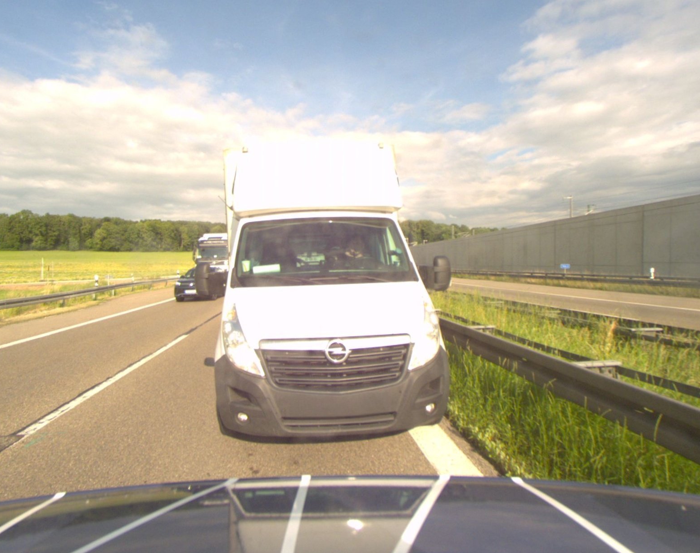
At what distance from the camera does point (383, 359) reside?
3112mm

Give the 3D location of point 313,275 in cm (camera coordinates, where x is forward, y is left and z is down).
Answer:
(458, 44, -1)

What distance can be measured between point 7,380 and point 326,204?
5.99 meters

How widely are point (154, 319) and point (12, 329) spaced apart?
4.14 meters

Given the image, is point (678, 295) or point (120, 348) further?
point (678, 295)

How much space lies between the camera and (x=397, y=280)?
4.13 m

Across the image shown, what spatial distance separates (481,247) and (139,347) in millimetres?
54117

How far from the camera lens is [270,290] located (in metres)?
3.46

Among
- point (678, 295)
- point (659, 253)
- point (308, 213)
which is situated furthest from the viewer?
point (659, 253)

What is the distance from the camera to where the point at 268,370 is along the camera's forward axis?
303 centimetres

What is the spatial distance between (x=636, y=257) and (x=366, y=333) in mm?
35872

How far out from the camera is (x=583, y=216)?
3788 cm

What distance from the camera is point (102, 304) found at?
1911 centimetres

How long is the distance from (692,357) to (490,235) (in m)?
52.9

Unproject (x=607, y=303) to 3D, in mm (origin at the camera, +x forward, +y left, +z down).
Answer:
(18155, -10416, 1084)

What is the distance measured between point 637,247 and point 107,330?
35.2m

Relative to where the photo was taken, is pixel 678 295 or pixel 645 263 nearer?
pixel 678 295

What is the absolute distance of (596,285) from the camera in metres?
27.5

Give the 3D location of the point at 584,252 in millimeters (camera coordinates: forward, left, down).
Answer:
(38045, -19923, -2157)

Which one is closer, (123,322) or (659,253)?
(123,322)

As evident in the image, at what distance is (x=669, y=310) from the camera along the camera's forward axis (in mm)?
15770

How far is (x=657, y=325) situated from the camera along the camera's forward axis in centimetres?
1195

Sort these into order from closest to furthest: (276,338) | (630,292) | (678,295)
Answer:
(276,338), (678,295), (630,292)
